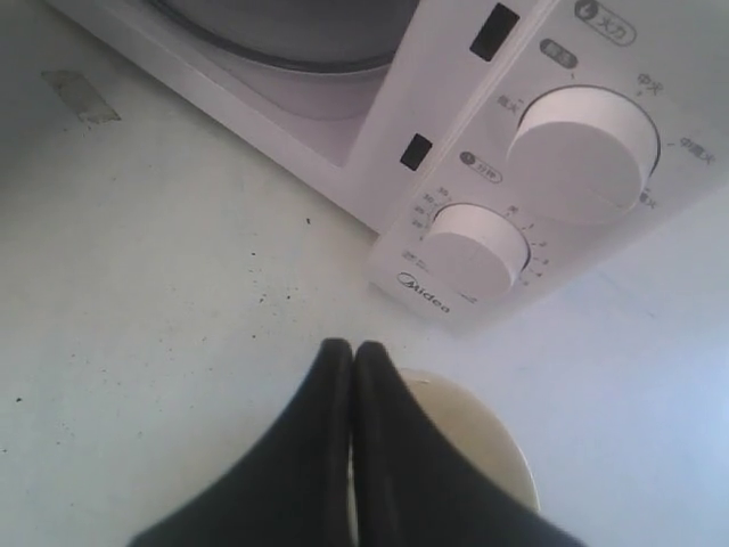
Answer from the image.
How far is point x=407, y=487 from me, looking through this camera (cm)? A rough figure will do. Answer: 7 centimeters
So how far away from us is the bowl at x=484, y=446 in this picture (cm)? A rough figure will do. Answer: 29 centimeters
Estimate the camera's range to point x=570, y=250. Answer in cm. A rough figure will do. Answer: 24 centimeters
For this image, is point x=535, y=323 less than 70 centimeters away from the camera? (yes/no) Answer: yes
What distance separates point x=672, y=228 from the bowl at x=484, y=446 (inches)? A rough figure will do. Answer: 12 inches
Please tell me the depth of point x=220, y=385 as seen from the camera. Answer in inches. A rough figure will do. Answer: 13 inches
